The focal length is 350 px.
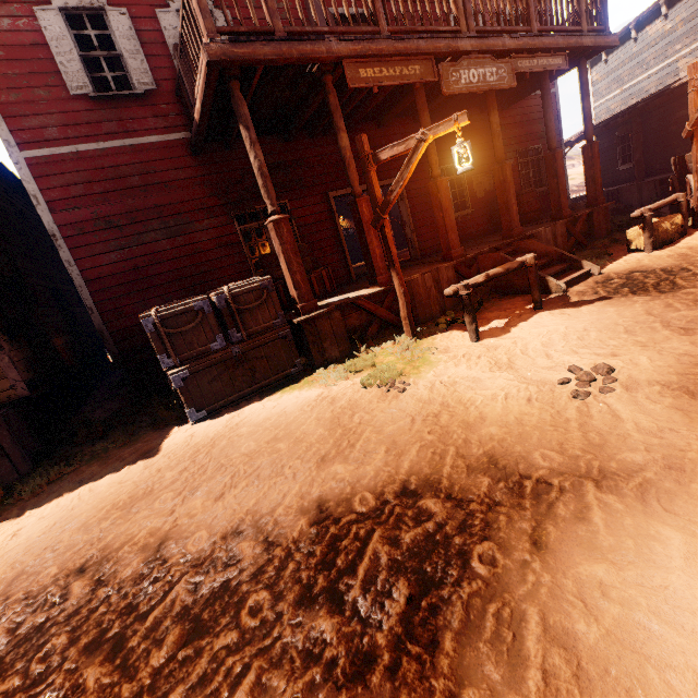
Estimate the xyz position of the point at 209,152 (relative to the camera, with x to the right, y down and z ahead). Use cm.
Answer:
(-303, -428, 759)

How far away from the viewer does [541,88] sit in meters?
8.49

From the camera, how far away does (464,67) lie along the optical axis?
6516 mm

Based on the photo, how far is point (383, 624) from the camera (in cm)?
180

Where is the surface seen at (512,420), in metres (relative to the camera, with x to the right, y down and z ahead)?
(1.46, 0.64, 3.12)

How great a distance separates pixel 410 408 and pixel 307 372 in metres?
2.81

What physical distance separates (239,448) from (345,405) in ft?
4.55

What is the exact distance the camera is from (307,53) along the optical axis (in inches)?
202

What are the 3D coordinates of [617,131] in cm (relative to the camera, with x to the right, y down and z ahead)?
(1284, -1039, 1667)

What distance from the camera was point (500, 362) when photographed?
4352 mm

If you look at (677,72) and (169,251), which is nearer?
(169,251)

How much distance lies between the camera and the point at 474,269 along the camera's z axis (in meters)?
7.82

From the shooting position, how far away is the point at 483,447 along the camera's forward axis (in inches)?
113

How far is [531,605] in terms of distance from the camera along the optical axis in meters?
1.67

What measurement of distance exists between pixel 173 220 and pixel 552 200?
932 cm

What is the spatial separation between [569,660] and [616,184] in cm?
2264

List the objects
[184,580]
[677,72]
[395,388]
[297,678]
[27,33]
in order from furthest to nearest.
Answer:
[677,72] → [27,33] → [395,388] → [184,580] → [297,678]

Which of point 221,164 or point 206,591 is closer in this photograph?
point 206,591

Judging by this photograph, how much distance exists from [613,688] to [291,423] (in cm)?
358

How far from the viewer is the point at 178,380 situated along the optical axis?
523 cm

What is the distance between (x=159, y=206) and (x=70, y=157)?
1.59 meters

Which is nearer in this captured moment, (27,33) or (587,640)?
(587,640)

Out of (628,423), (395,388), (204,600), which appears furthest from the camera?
(395,388)
